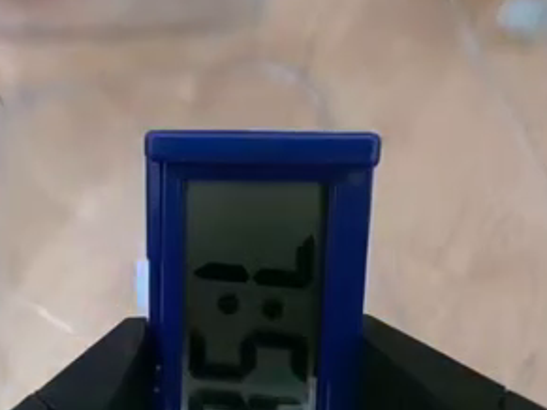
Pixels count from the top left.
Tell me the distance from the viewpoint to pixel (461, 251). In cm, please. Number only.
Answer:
25.4
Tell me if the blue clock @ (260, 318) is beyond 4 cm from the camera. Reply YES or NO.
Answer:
YES
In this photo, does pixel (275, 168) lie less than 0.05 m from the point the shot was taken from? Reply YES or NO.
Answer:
NO
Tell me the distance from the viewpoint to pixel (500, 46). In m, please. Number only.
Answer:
0.318
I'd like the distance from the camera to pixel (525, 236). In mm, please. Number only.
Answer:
264
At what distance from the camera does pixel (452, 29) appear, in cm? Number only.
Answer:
31.8
